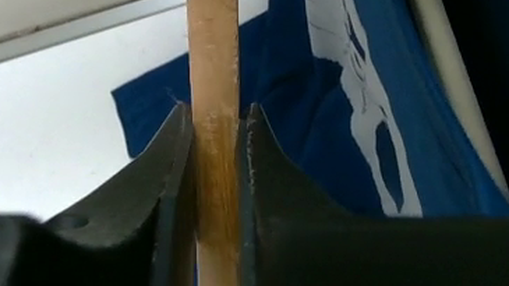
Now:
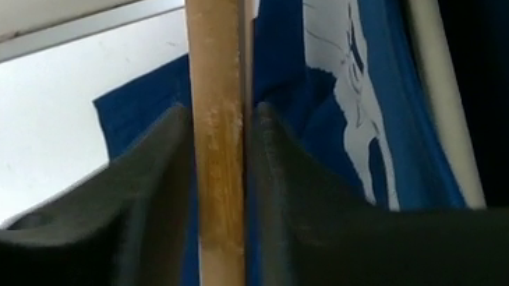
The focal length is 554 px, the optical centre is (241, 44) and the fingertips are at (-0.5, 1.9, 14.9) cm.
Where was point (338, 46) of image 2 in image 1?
[339, 37]
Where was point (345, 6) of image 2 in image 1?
out of view
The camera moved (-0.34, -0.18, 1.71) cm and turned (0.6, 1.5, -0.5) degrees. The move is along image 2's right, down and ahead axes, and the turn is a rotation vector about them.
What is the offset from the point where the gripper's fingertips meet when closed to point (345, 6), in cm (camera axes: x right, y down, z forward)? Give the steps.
Match in image 1: out of view, so can't triangulate
Depth by eye ≈ 29.9 cm
Right of the camera = (x - centre x) * depth / focal length = (345 - 241) * 29.9 / 554 = 5.6 cm
Down from the camera = (y - centre y) * depth / focal length = (6 - 44) * 29.9 / 554 = -2.1 cm
Offset = (right, down, depth) - fingertips = (5.6, -2.1, 29.9) - (-0.5, 1.9, 14.9) = (6.1, -4.0, 15.0) cm
Between the fingers? no
